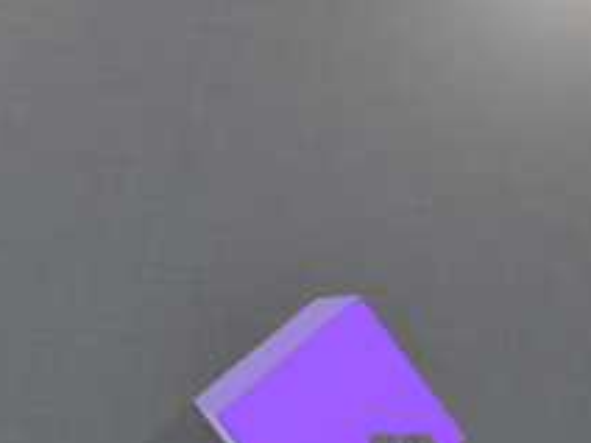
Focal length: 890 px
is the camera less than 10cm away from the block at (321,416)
No.
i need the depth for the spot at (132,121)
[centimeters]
25.4cm or so.
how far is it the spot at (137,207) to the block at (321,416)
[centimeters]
Looks like 8.0cm.
